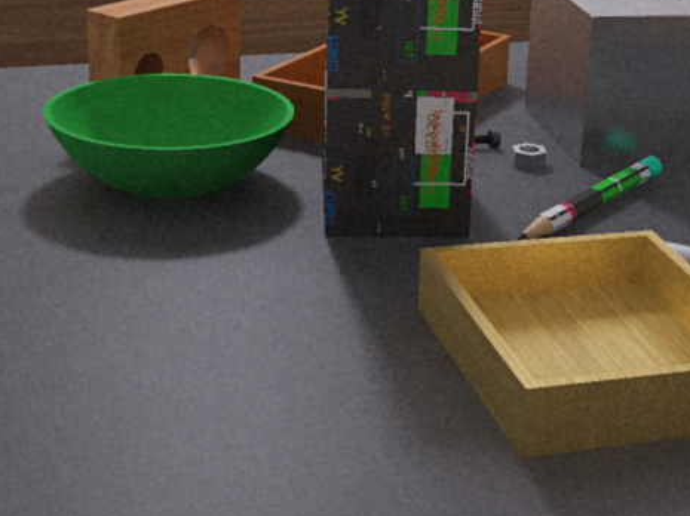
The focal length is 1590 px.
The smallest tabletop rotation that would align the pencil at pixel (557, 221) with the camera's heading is 37 deg.
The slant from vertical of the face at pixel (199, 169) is 32 deg.
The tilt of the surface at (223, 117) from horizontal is 52 deg.
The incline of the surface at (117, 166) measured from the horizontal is 58 deg.
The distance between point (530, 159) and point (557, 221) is 8.6 centimetres.
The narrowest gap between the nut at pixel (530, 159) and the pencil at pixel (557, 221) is 4.2 centimetres.
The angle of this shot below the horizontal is 23 deg.
